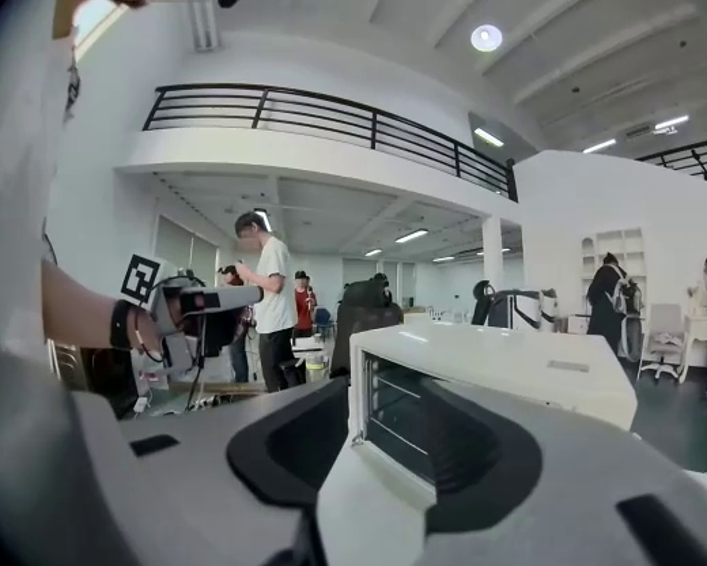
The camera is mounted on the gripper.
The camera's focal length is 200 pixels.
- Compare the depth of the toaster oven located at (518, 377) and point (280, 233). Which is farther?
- That would be point (280, 233).
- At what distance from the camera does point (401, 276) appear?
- The camera is 23.3 ft from point (401, 276).
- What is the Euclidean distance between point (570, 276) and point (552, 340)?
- approx 11.8 ft
